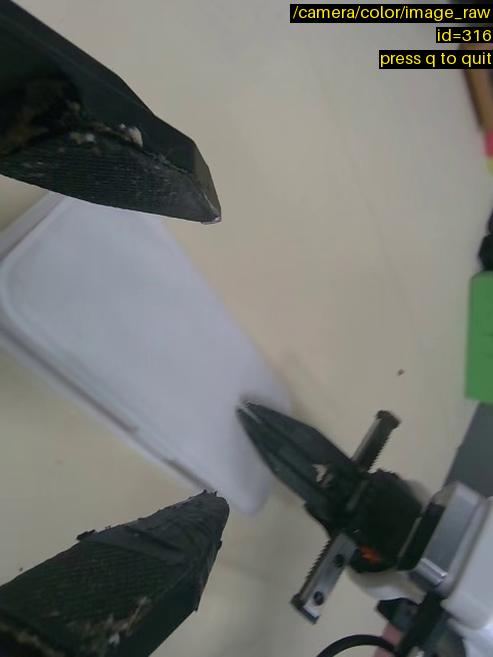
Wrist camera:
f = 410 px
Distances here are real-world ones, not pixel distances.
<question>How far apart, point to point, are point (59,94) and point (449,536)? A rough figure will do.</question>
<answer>0.20 m</answer>
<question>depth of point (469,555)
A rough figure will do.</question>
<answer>0.16 m</answer>
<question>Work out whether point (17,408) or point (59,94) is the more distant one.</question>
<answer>point (17,408)</answer>
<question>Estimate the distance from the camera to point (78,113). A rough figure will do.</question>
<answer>0.05 m</answer>
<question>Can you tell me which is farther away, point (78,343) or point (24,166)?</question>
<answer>point (78,343)</answer>
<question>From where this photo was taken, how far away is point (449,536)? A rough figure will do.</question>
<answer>0.17 m</answer>
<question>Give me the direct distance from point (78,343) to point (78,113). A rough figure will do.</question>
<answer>0.15 m</answer>
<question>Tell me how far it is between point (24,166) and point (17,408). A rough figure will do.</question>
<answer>0.15 m</answer>
